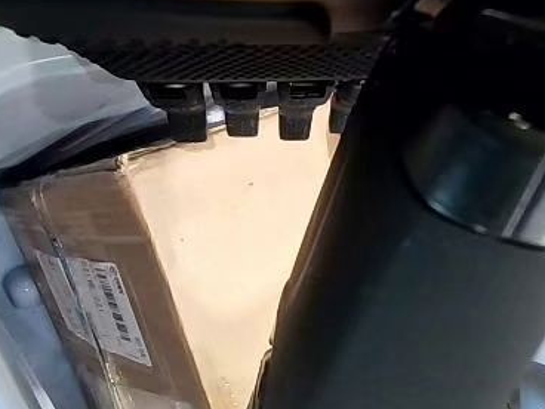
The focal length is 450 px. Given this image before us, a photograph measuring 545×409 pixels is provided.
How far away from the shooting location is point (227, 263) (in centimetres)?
26.6

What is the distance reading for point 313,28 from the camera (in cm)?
5.8

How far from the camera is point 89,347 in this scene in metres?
0.333

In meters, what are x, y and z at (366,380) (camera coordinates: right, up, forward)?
(0.013, -0.025, 0.065)

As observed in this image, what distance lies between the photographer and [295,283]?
0.071 m

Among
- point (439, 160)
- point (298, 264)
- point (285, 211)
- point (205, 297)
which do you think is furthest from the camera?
point (285, 211)

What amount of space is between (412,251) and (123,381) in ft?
0.997

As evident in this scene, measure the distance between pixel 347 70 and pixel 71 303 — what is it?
30.0 centimetres

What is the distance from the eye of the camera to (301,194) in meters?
0.302

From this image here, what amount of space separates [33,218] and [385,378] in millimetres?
302

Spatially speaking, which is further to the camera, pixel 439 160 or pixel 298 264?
pixel 298 264

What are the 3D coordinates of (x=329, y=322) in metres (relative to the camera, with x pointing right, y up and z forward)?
(0.008, -0.016, 0.064)

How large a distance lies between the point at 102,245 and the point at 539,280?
0.795 ft

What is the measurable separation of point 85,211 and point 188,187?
0.062m

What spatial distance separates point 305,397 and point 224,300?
202mm

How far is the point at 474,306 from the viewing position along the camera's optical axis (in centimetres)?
5.8

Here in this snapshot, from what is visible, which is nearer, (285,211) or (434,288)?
(434,288)

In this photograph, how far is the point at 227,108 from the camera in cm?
15.5

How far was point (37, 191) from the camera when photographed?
28.7 cm

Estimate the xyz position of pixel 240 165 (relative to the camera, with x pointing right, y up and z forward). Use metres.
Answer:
(-0.019, 0.024, 0.271)

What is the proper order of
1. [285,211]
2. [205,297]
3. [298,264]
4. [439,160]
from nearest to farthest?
[439,160], [298,264], [205,297], [285,211]

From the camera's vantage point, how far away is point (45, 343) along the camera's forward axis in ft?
1.231
